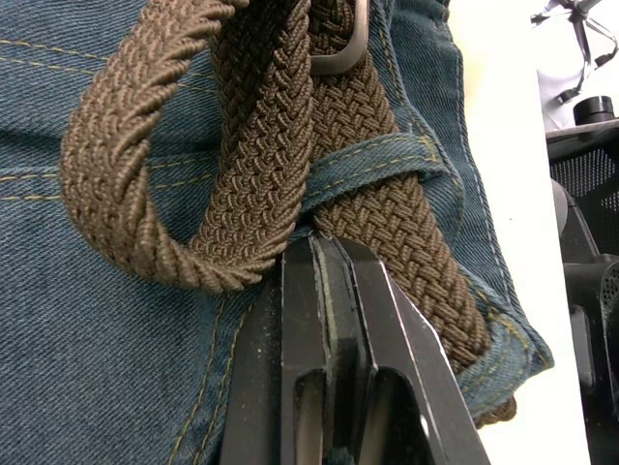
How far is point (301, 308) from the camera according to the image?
0.209ft

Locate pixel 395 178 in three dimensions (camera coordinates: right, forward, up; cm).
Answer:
(2.3, 10.2, 1.4)

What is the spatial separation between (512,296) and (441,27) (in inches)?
4.23

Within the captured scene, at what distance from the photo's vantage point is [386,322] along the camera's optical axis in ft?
0.206

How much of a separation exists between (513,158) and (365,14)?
114 millimetres

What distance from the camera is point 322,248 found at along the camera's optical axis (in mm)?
80

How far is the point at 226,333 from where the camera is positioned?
90 mm

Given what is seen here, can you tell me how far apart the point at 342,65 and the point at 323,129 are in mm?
19

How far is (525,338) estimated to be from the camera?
0.093 meters

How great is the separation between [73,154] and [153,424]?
6.1 cm

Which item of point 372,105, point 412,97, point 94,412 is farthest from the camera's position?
point 412,97

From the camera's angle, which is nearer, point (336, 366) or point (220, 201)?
point (336, 366)

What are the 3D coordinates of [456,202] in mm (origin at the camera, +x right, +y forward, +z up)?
(45, 117, 8)

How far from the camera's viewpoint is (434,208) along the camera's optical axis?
0.379 feet

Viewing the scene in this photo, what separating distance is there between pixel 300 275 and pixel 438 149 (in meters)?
0.071

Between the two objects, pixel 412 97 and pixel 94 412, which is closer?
pixel 94 412

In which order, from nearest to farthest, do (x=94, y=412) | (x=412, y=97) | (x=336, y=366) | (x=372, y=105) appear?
(x=336, y=366), (x=94, y=412), (x=372, y=105), (x=412, y=97)

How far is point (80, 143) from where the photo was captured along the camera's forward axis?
0.060 meters

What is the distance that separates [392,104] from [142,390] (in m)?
0.107

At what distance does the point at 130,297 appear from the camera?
92 mm

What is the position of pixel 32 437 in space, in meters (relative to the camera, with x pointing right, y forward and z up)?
(-0.057, 0.079, -0.043)

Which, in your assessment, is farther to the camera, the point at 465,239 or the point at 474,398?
the point at 465,239

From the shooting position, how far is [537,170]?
0.600ft
